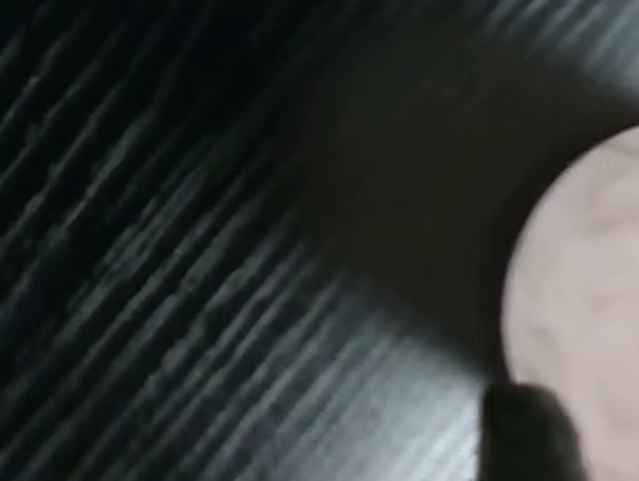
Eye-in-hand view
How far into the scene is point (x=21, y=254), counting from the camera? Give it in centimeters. About 18.7 centimetres.
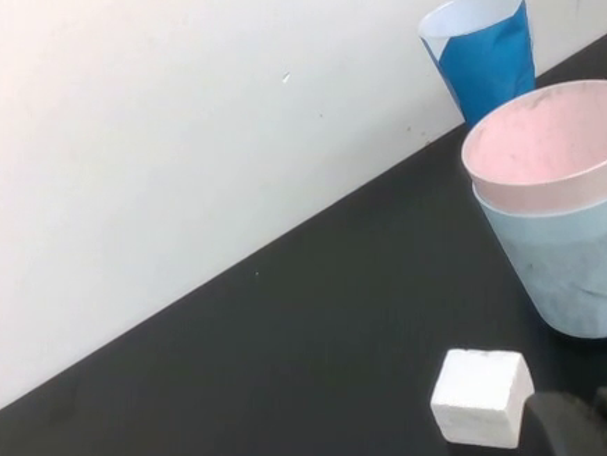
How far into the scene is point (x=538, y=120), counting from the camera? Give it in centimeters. About 40.3 centimetres.
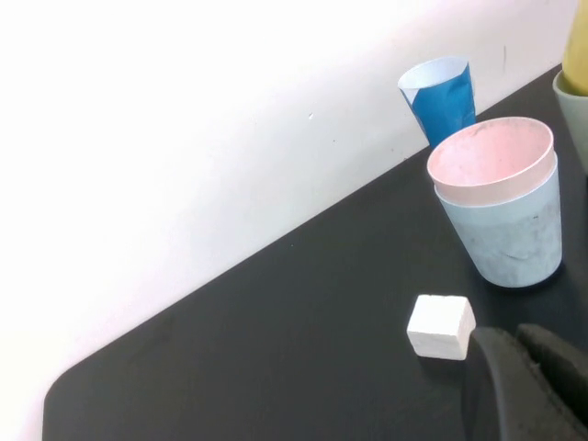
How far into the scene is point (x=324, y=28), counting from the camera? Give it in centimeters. About 54.5 centimetres.
